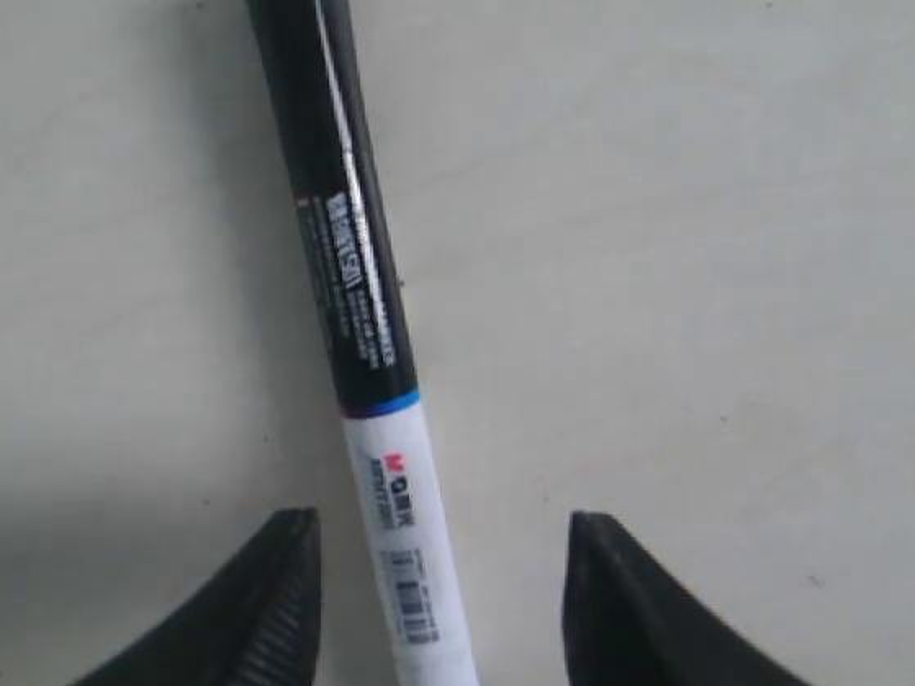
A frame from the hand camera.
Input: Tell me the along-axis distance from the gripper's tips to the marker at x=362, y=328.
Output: 2.4 cm.
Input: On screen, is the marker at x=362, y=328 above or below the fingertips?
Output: Above.
